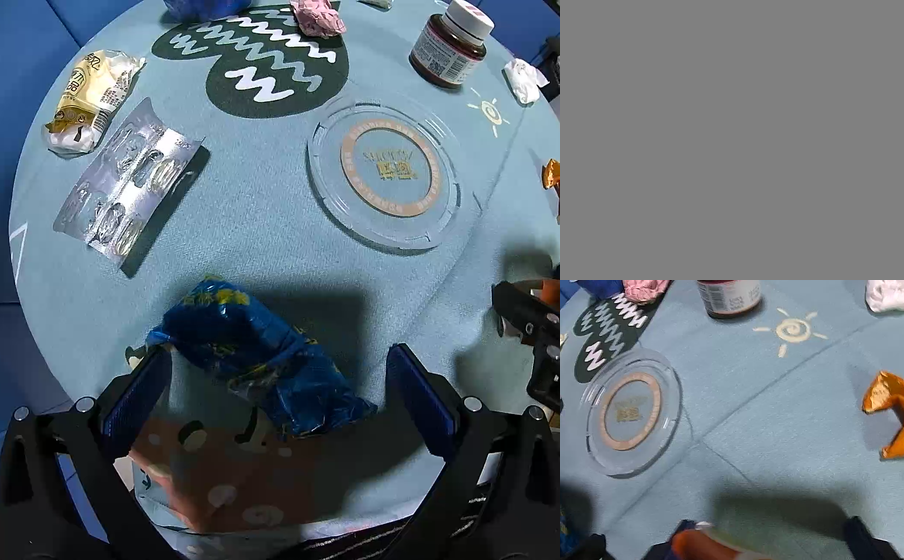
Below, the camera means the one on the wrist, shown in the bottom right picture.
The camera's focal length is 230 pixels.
- the spot at pixel <747, 363>-the round desk located at <807, 438> closer to camera: round desk located at <807, 438>
- the spot at pixel <712, 392>-the spot at pixel <849, 449> closer to camera: spot at pixel <849, 449>
- the spot at pixel <695, 518>-the spot at pixel <674, 348> closer to camera: spot at pixel <695, 518>
- the spot at pixel <680, 379>-the spot at pixel <698, 296> closer to camera: spot at pixel <680, 379>
- distance from the round desk located at <807, 438> to the spot at pixel <680, 379> (inches): 3.6
